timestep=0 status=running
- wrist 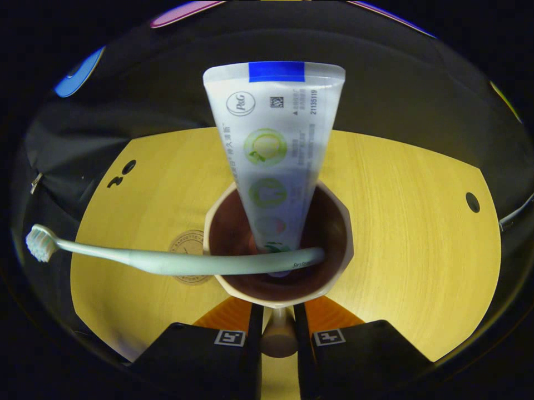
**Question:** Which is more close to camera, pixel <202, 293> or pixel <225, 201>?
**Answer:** Pixel <225, 201>.

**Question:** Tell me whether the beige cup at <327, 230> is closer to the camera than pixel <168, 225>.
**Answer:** Yes.

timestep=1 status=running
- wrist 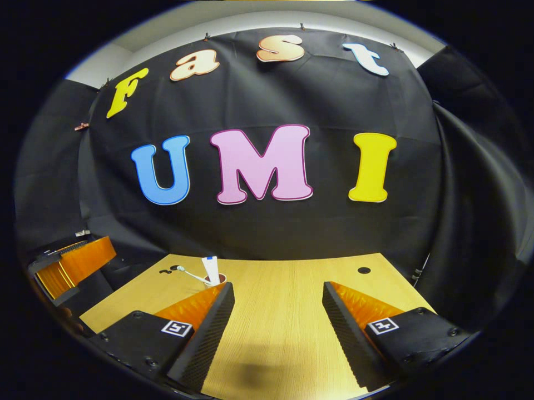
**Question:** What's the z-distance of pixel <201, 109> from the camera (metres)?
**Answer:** Roughly 0.57 m.

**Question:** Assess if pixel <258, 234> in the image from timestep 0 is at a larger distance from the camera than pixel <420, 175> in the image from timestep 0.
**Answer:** No.

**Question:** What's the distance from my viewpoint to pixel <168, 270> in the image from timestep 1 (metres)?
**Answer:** Roughly 0.71 m.

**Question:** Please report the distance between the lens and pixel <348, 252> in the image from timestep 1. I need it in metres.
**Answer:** Roughly 0.69 m.

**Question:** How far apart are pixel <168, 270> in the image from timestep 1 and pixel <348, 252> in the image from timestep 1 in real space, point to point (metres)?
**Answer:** Roughly 0.85 m.

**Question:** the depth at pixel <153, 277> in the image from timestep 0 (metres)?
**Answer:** Roughly 0.18 m.

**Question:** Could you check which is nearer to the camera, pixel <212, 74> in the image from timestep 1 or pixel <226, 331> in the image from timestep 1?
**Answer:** Pixel <226, 331> in the image from timestep 1.

